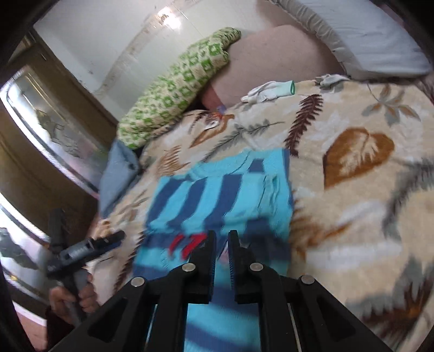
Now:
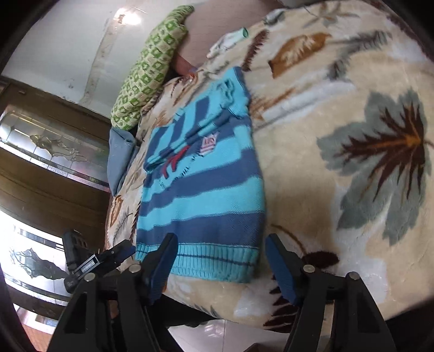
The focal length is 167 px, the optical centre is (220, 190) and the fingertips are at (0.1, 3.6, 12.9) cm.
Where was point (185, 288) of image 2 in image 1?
out of view
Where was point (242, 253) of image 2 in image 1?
out of view
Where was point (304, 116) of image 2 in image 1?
[346, 271]
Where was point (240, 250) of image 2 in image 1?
out of view
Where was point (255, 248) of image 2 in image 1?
out of view
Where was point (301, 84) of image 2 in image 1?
[356, 223]
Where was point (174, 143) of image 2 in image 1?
[186, 220]
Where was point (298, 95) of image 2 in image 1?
[351, 244]
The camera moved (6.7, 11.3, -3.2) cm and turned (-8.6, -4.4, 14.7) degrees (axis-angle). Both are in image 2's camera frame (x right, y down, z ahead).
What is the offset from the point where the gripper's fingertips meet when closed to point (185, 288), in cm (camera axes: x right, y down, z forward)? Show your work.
Match in image 1: out of view, so can't triangulate
Depth: about 21.2 cm
Right of the camera: about -5.1 cm
Down from the camera: about 14.4 cm
Offset = (right, down, depth) - fingertips = (-5.1, 14.4, 21.2) - (0.1, 3.6, 12.9) = (-5.2, 10.8, 8.3) cm
Between the fingers? no
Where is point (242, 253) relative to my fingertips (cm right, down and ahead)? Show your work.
Match in image 1: out of view, so can't triangulate
Depth: about 14.4 cm
Right of the camera: about 2.1 cm
Down from the camera: about 5.7 cm
Offset = (right, down, depth) - fingertips = (2.1, 5.7, 14.4) - (0.1, 3.6, 12.9) = (2.0, 2.1, 1.5) cm
Between the fingers? no
